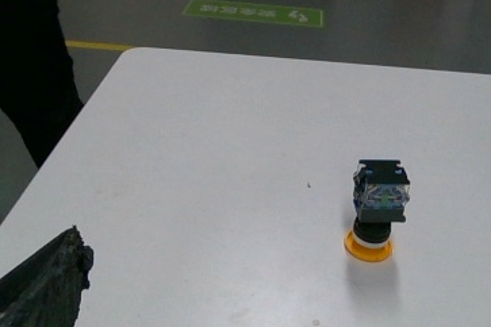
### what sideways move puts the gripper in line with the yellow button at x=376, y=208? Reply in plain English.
8.0cm to the right to line up with the yellow button at x=376, y=208.

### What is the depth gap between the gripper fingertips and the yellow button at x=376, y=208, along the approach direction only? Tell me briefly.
23.4cm in the pointing direction.

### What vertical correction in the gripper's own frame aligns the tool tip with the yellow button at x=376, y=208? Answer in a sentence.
The TCP, moving up or down in gripper coordinates to center on the yellow button at x=376, y=208, needs to go 17.0cm down.

